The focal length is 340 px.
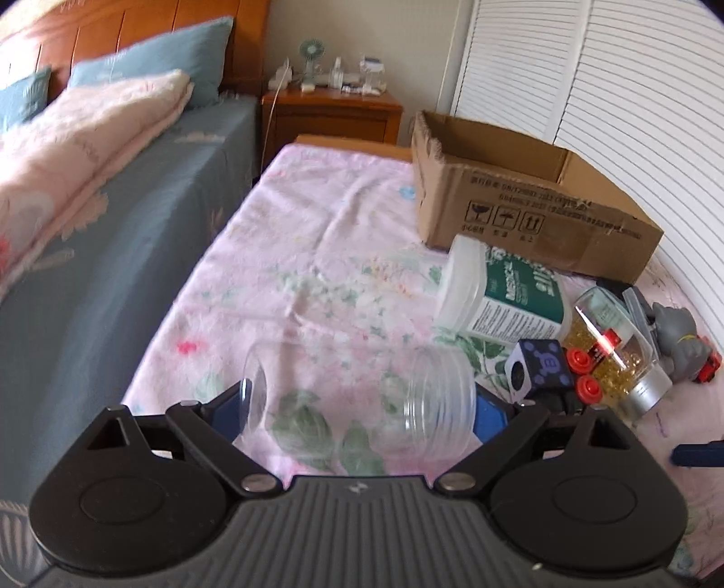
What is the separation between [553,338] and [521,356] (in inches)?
1.22

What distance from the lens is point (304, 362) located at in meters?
0.181

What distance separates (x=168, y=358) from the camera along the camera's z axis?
0.172 m

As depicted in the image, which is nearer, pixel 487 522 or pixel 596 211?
pixel 487 522

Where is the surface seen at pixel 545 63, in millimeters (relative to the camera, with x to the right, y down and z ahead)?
(527, -680, 657)

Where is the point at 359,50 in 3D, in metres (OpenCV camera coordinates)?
(0.002, -1.062, 1.120)

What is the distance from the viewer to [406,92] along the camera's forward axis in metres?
1.280

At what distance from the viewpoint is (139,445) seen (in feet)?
0.210

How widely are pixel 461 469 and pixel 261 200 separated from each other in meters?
0.297

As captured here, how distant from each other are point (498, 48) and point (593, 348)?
123.5 centimetres

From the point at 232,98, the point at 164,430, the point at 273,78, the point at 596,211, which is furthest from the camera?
the point at 273,78

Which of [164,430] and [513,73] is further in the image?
[513,73]

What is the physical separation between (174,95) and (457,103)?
1143 millimetres

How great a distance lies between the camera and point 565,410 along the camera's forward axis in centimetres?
14.9

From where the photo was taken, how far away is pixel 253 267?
23.2 cm

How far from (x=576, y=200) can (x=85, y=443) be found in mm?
319

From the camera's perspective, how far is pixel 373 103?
0.965m

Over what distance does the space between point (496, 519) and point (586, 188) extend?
478 mm

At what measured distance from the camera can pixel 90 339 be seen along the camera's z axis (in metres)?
0.258

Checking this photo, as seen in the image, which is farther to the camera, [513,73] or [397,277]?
[513,73]

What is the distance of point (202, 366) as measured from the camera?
17.1 cm

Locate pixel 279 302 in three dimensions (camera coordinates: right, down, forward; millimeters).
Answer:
(-50, -1, 211)

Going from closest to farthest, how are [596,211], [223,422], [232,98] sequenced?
[223,422] < [596,211] < [232,98]
